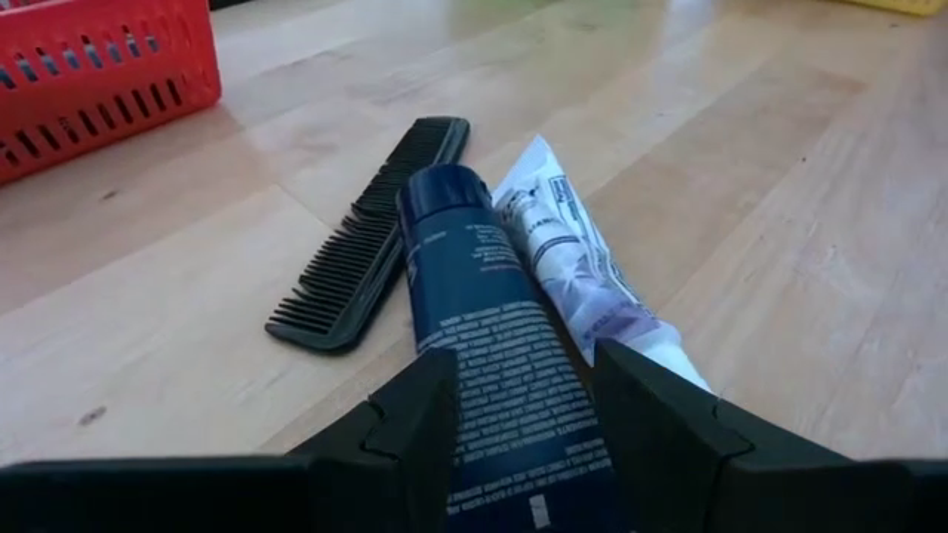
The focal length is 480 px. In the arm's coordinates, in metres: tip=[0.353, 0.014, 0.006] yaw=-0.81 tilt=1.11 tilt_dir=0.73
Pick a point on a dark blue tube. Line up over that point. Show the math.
Dark blue tube: pixel (482, 296)
Spot straight below the gripper: (522, 357)
Offset right in the image: about -0.009 m
Offset up in the image: about 0.014 m
Image right, in the arm's axes = (cos(yaw), sin(yaw)) = (cos(-0.81), sin(-0.81)) = (0.689, -0.724)
Image up, in the arm's axes = (-sin(yaw), cos(yaw)) = (0.724, 0.689)
Move = offset right * image right + offset up * image up = -0.009 * (0.689, -0.724) + 0.014 * (0.724, 0.689) = (0.004, 0.016) m
New position = tip + move = (0.353, 0.014) + (0.004, 0.016) = (0.357, 0.030) m
Length of the move = sqrt(0.004^2 + 0.016^2) = 0.016 m
Lined up before moving (within 0.02 m)? 0.016 < 0.02, so yes
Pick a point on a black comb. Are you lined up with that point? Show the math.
Black comb: pixel (371, 236)
Spot straight below the gripper: (522, 357)
Offset right in the image: about -0.045 m
Offset up in the image: about 0.058 m
Image right, in the arm's axes = (cos(yaw), sin(yaw)) = (cos(-0.81), sin(-0.81)) = (0.689, -0.724)
Image up, in the arm's axes = (-sin(yaw), cos(yaw)) = (0.724, 0.689)
Move = offset right * image right + offset up * image up = -0.045 * (0.689, -0.724) + 0.058 * (0.724, 0.689) = (0.011, 0.073) m
New position = tip + move = (0.353, 0.014) + (0.011, 0.073) = (0.364, 0.087) m
Length of the move = sqrt(0.011^2 + 0.073^2) = 0.074 m
Lined up (within 0.02 m)? 0.074 >= 0.02, so no
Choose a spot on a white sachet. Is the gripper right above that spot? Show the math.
White sachet: pixel (571, 259)
Spot straight below the gripper: (522, 357)
Offset right in the image: about 0.014 m
Offset up in the image: about 0.024 m
Image right, in the arm's axes = (cos(yaw), sin(yaw)) = (cos(-0.81), sin(-0.81)) = (0.689, -0.724)
Image up, in the arm's axes = (-sin(yaw), cos(yaw)) = (0.724, 0.689)
Move = offset right * image right + offset up * image up = 0.014 * (0.689, -0.724) + 0.024 * (0.724, 0.689) = (0.027, 0.006) m
New position = tip + move = (0.353, 0.014) + (0.027, 0.006) = (0.380, 0.020) m
Length of the move = sqrt(0.027^2 + 0.006^2) = 0.028 m
Lined up (within 0.02 m)? 0.028 >= 0.02, so no
